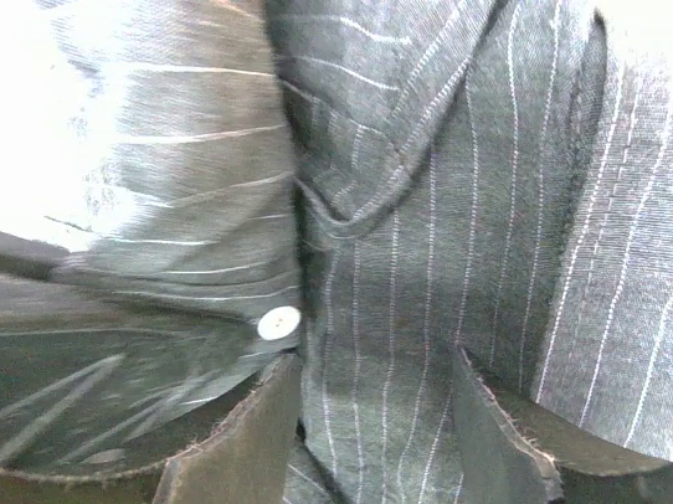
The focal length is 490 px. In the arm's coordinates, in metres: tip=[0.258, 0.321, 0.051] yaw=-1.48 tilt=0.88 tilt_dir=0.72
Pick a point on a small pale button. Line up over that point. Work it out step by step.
Small pale button: pixel (280, 323)
Going straight down, the gripper lands at: (371, 362)
Gap right in the image ≈ -0.019 m
Gap up in the image ≈ 0.014 m
Image right, in the arm's axes = (cos(yaw), sin(yaw)) = (cos(-1.48), sin(-1.48)) = (0.091, -0.996)
Image up, in the arm's axes = (-sin(yaw), cos(yaw)) = (0.996, 0.091)
Move = gap right · image right + gap up · image up = -0.019 · (0.091, -0.996) + 0.014 · (0.996, 0.091) = (0.012, 0.020) m
Goal = tip + move = (0.258, 0.321) + (0.012, 0.020) = (0.270, 0.341) m
Length of the move = √(0.012² + 0.020²) = 0.023 m
Lined up to begin with (within 0.02 m)? 0.023 ≥ 0.02, so no
